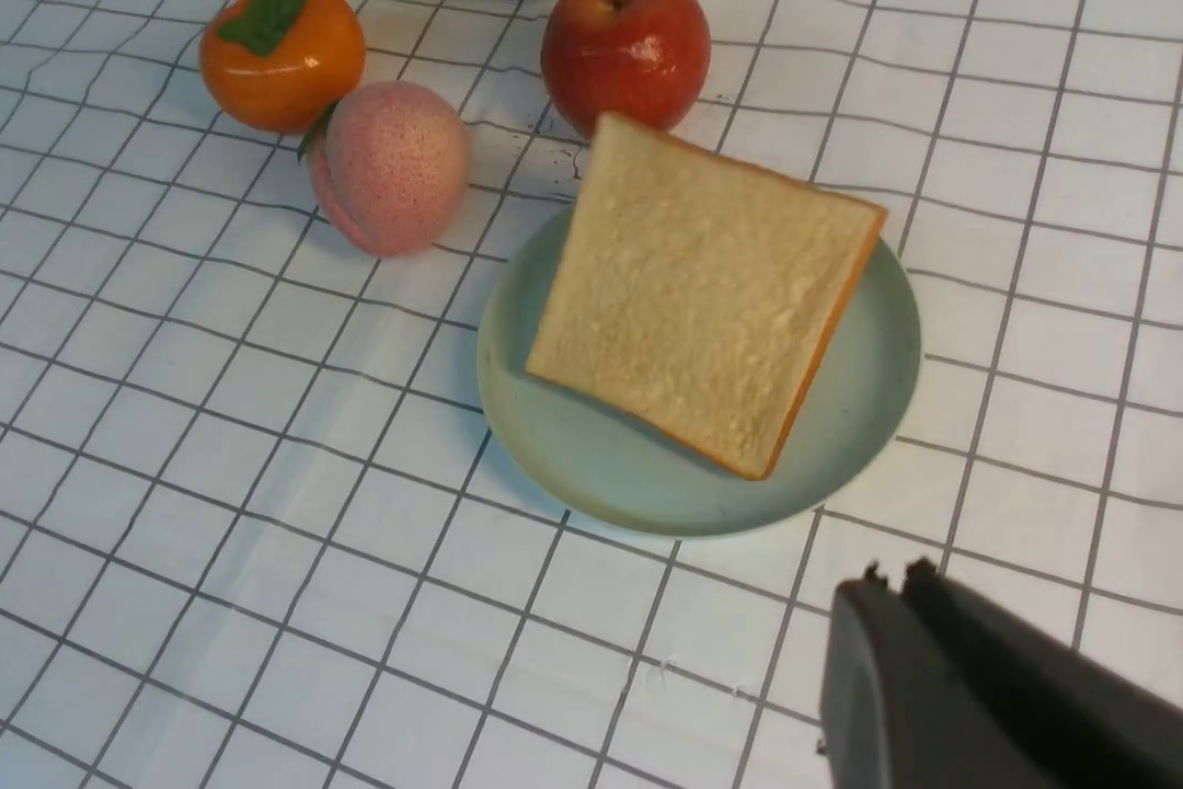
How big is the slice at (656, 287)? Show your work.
Actual size: about 11.6 cm
Opposite edges: (562, 254), (825, 346)
Size in the image = sqrt((825 - 562)^2 + (346 - 254)^2) = 279 px
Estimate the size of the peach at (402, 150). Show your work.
Actual size: about 7.7 cm
Opposite edges: (345, 234), (439, 97)
Size in the image = sqrt((439 - 345)^2 + (234 - 97)^2) = 166 px
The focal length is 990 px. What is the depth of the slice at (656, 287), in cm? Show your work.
Distance from the camera = focal length * actual size / size in the image = 990 * 11.6 / 279 = 41.2 cm
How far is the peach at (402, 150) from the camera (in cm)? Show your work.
Distance from the camera = focal length * actual size / size in the image = 990 * 7.7 / 166 = 45.9 cm
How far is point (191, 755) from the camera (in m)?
0.40
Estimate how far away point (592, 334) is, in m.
0.41
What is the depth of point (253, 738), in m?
0.40
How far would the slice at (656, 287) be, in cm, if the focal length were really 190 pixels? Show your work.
Distance from the camera = focal length * actual size / size in the image = 190 * 11.6 / 279 = 7.9 cm
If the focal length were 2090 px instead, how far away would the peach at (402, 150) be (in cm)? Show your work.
Distance from the camera = focal length * actual size / size in the image = 2090 * 7.7 / 166 = 96.9 cm
